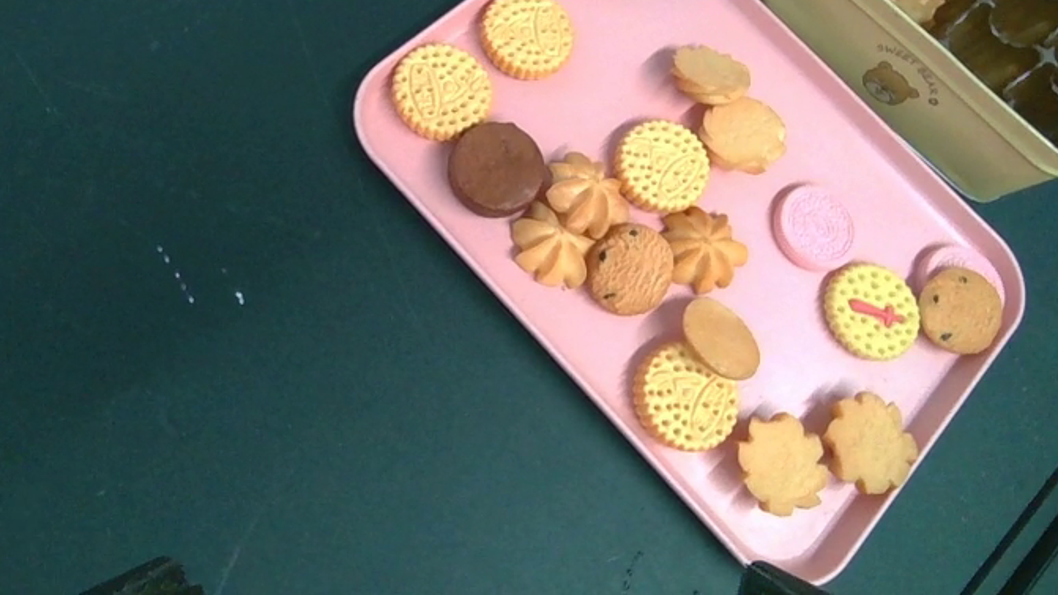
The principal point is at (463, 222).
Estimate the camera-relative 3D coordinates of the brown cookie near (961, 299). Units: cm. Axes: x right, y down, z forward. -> (24.5, 3.8, 33.5)
